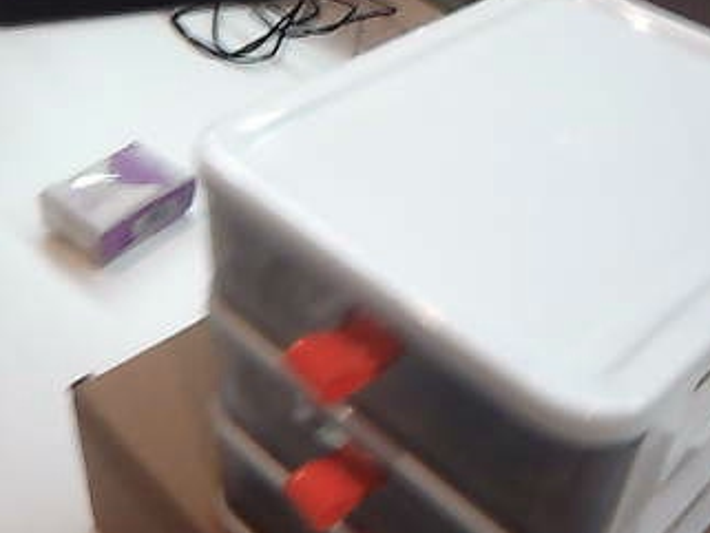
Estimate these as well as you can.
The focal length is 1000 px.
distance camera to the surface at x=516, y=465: 21 cm
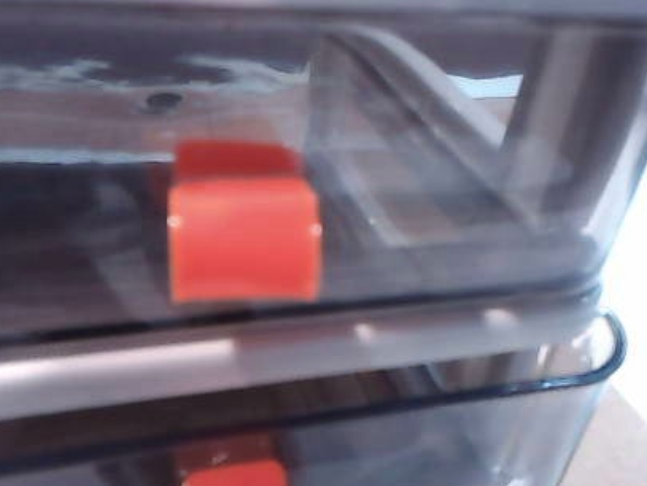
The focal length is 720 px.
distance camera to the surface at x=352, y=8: 8 cm
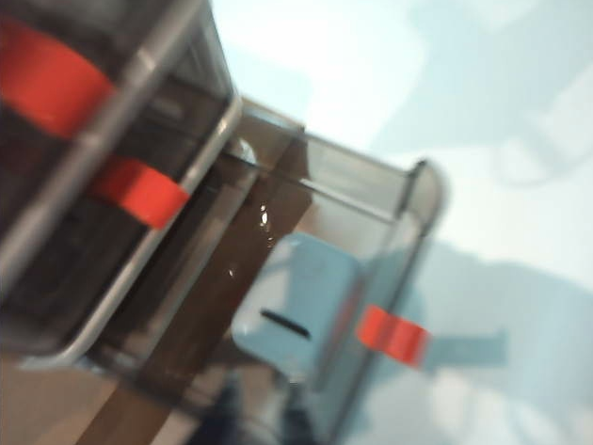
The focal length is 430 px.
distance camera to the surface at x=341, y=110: 34 cm
